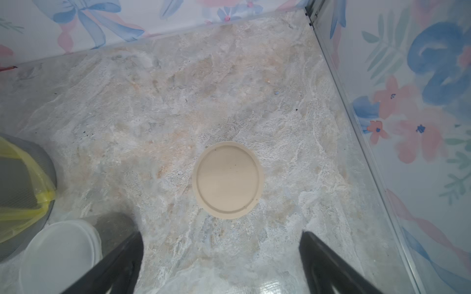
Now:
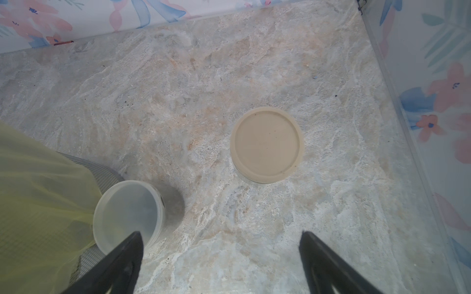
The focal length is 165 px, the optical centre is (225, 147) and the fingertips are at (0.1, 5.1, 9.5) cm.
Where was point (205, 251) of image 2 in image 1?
[183, 282]
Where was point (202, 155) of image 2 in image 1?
[173, 181]
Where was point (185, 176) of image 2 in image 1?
[157, 205]
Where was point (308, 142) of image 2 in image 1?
[275, 157]
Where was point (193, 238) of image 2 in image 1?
[170, 270]
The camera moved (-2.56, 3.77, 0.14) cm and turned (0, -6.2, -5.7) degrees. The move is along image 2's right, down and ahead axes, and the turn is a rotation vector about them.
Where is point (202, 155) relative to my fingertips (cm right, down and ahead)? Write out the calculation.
Match in image 1: (173, 181)
Lens distortion: small, but non-square pixels can throw off triangulation
Estimated depth: about 31.6 cm
Right of the camera = (x - centre x) * depth / focal length = (202 - 225) * 31.6 / 165 = -4.4 cm
Down from the camera = (y - centre y) * depth / focal length = (155 - 147) * 31.6 / 165 = 1.5 cm
From the fingertips = (right, down, depth) - fingertips = (-4.4, 1.5, 31.6) - (0.1, 5.1, 9.5) = (-4.5, -3.6, 22.1) cm
Between the fingers? no
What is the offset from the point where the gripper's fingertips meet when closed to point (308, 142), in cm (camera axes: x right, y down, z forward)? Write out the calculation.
Match in image 1: (275, 157)
Lens distortion: small
Without the rotation = (275, 157) rotated by (0, 6.2, 5.7) degrees = (294, 163)
Disparity in y = 163 - 142 = 21 px
Pixels from centre = 163 - 147 = 16 px
Depth = (focal length * move down - pixels from centre * move ahead) / disparity = (165 * 3.77 - 16 * 0.14) / 21 = (622.05 - 2.24) / 21 = 619.81 / 21 = 29.5 cm
Right of the camera: about 15.0 cm
Down from the camera: about -0.7 cm
From the fingertips = (right, down, depth) - fingertips = (15.0, -0.7, 29.5) - (0.1, 5.1, 9.5) = (14.9, -5.8, 20.0) cm
Between the fingers? no
